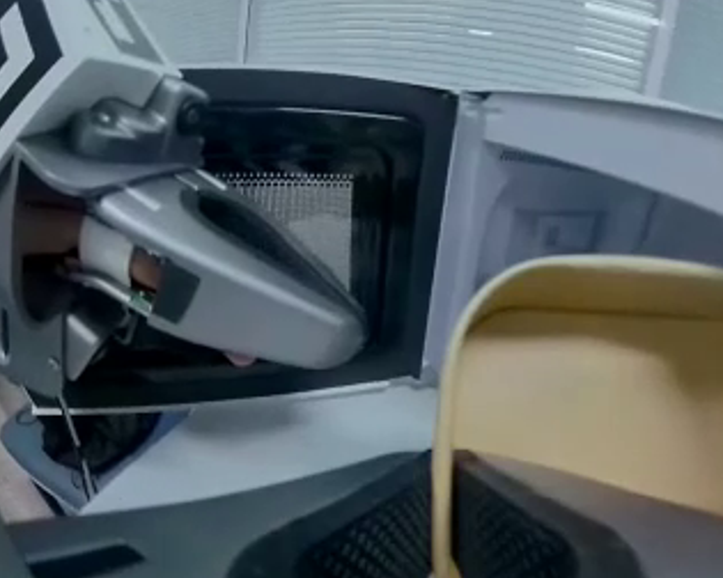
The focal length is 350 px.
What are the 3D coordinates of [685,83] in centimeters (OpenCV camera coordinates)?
(63.0, -43.1, 43.7)

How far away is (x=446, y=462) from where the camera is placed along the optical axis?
0.099 m

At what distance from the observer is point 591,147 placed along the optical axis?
0.119 m

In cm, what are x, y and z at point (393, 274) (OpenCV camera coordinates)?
(2.3, -1.1, 25.6)

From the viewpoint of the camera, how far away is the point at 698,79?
1.367ft

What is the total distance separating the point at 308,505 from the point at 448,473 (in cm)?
4.7

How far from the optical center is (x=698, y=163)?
0.243 feet

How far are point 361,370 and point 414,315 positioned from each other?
0.067m

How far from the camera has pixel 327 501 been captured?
7.7cm

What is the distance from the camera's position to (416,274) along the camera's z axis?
0.840 feet

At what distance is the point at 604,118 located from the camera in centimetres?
10.8

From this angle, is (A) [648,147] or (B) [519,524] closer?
(B) [519,524]

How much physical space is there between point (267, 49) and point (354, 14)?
0.969 feet

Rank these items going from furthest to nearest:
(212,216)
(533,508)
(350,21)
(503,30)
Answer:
1. (350,21)
2. (503,30)
3. (212,216)
4. (533,508)

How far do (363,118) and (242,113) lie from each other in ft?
0.228

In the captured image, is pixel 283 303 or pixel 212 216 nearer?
pixel 283 303

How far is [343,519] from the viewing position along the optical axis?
6.9 centimetres

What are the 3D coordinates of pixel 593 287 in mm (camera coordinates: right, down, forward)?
(89, 0, 114)

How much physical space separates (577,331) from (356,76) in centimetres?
17.8

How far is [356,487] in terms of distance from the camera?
8.5 cm

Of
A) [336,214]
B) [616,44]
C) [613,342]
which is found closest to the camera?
[613,342]

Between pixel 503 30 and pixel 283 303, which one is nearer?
pixel 283 303

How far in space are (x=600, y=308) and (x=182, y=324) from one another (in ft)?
0.517
